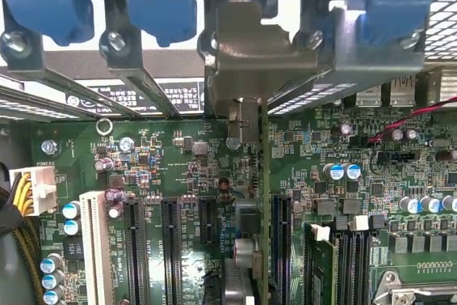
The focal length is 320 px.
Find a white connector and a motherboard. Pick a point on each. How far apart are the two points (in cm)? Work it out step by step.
White connector: at (44, 188), depth ≈ 15.6 cm
Motherboard: at (374, 227), depth ≈ 16.5 cm
Difference across the image ≈ 16.9 cm
Depth difference = 16.5 - 15.6 = 0.9 cm
Straight-line distance = √(difference across the image² + depth difference²) = √(16.9² + 0.9²) = 16.9 cm
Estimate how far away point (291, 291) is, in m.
0.187
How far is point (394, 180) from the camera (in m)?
0.183
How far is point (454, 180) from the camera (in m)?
0.184
